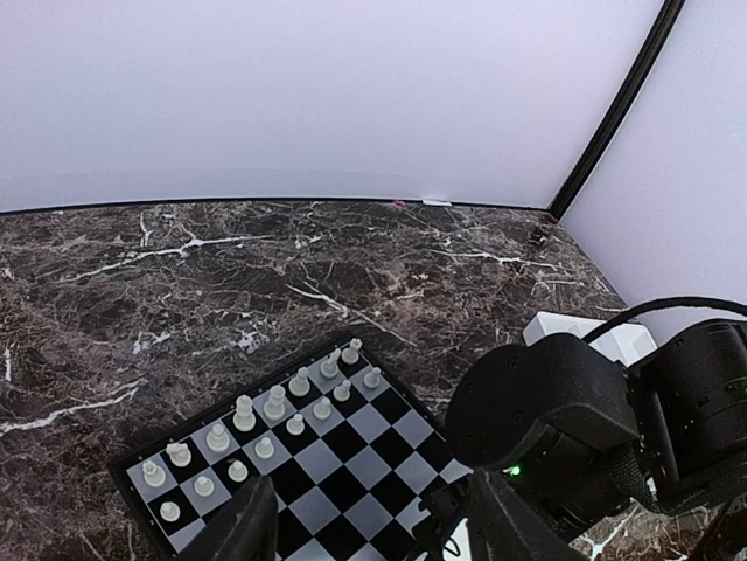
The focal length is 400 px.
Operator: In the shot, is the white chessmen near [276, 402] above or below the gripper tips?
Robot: Above.
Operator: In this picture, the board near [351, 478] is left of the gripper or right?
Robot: Left.
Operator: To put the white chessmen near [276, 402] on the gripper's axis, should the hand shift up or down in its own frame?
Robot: Down.
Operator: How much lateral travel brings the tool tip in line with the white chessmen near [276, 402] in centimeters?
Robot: Left: 7.6 centimetres.
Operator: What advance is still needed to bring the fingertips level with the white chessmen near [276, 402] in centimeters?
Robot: 18.6 centimetres.
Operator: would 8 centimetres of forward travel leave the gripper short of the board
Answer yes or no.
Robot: Yes.
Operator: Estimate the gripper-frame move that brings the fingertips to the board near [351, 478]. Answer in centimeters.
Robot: Left: 1.3 centimetres, down: 19.5 centimetres, forward: 15.8 centimetres.
